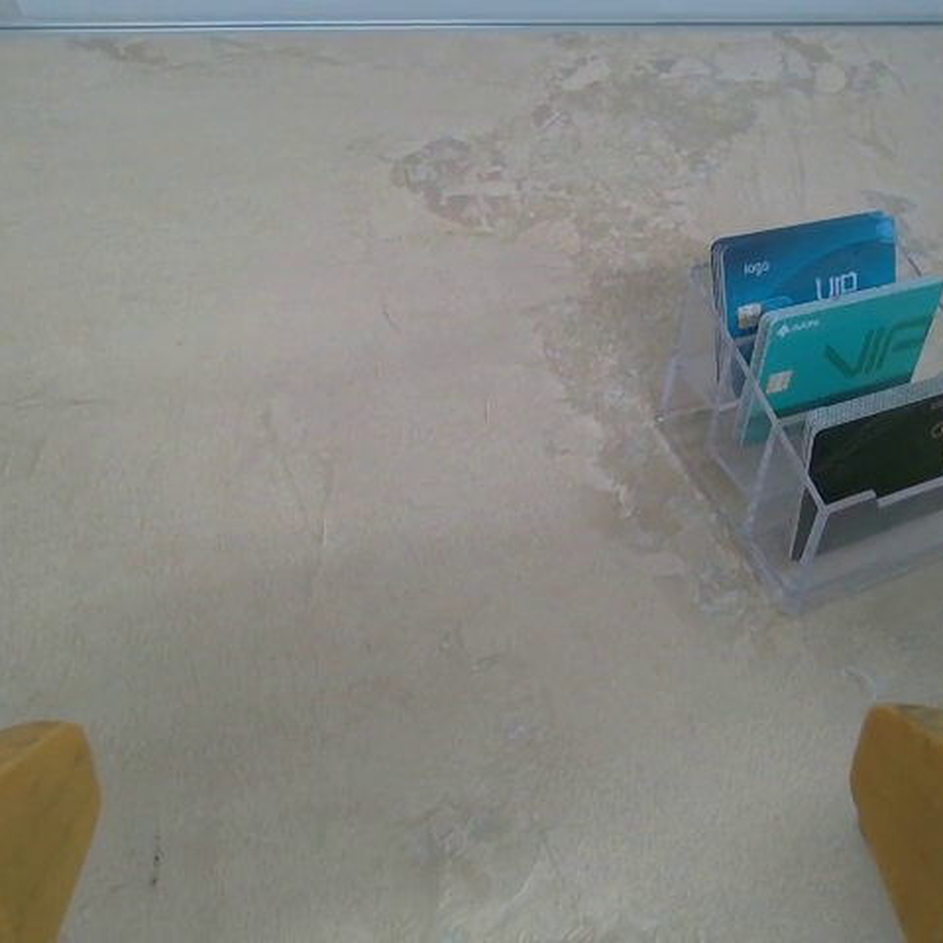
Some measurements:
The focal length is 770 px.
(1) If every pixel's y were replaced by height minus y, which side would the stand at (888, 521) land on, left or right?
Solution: right
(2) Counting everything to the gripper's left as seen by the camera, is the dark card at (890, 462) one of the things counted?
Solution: no
